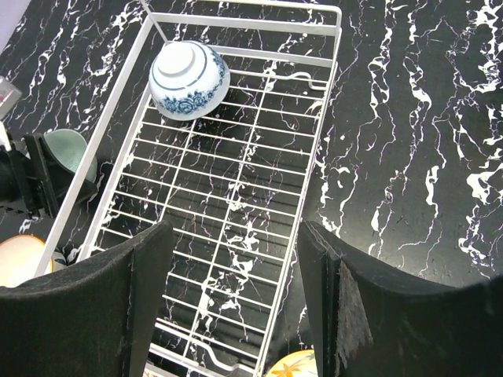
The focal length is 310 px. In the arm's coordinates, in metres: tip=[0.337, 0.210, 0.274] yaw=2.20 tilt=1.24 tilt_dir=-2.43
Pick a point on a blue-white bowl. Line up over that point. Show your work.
Blue-white bowl: at (189, 78)
Spot straight below the gripper: (289, 272)
Error right in the image ≈ -0.102 m
Error up in the image ≈ 0.231 m
Image right, in the arm's axes = (cos(yaw), sin(yaw)) = (cos(2.20), sin(2.20)) = (-0.589, 0.808)
Image up, in the arm's axes = (-sin(yaw), cos(yaw)) = (-0.808, -0.589)
Move = error right × image right + error up × image up = -0.102 × (-0.589, 0.808) + 0.231 × (-0.808, -0.589) = (-0.127, -0.218) m
Target = tip + move = (0.337, 0.210) + (-0.127, -0.218) = (0.210, -0.008) m
Length of the move = √((-0.127)² + (-0.218)²) = 0.252 m
Lined up already (within 0.02 m)? 0.252 ≥ 0.02, so no
